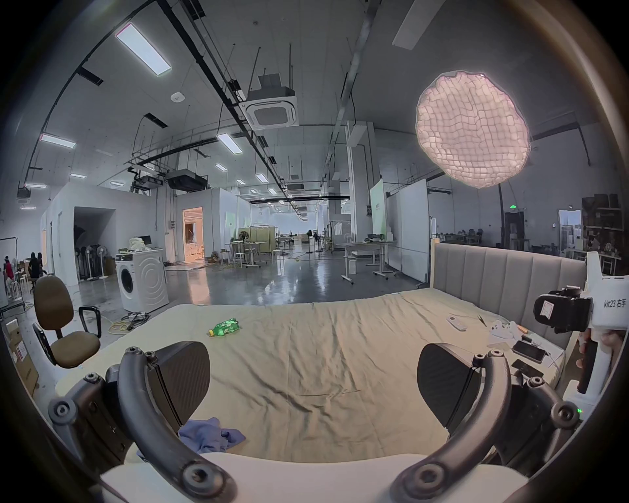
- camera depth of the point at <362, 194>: 21ft
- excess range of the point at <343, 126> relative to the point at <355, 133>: 7ft
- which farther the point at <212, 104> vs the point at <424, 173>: the point at <424, 173>
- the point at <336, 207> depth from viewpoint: 26ft
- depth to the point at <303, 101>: 15ft
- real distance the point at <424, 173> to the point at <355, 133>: 19ft
